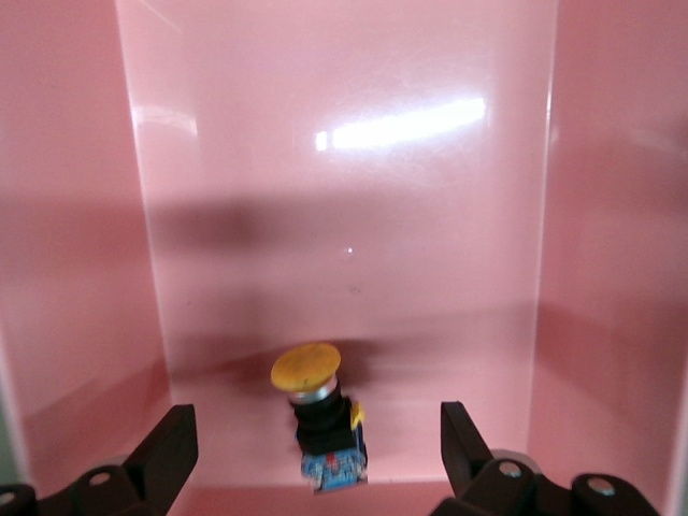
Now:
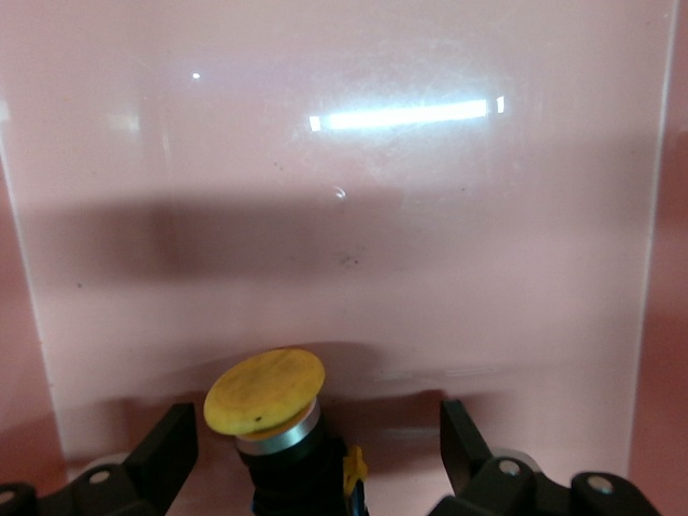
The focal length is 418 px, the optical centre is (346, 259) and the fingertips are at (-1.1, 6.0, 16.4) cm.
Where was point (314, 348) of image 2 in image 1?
[333, 342]
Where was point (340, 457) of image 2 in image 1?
[349, 409]
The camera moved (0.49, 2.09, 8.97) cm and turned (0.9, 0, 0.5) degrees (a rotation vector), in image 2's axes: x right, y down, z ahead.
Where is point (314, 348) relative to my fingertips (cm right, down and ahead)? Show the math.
In image 1: (333, 342)
Lens distortion: small
With the camera's turn undone = (333, 342) rotated by (-0.9, 0, -0.5) degrees = (334, 349)
Disparity in x = 334 - 314 = 20 px
Pixels from centre = 334 - 346 = -12 px
Depth = (focal length × move right - pixels from centre × move ahead) / disparity = (418 × 0.49 - (-12) × 8.97) / 20 = (204.82 - (-107.64)) / 20 = 312.46 / 20 = 15.6 cm
Right of the camera = (x - centre x) × depth / focal length = (314 - 346) × 15.6 / 418 = -1.2 cm
Down from the camera = (y - centre y) × depth / focal length = (348 - 259) × 15.6 / 418 = 3.3 cm
From the fingertips = (right, down, depth) - fingertips = (-1.2, 3.3, 15.6) - (-1.1, 6.0, 16.4) = (-0.1, -2.7, -0.8) cm
Is that point where the fingertips would close? no
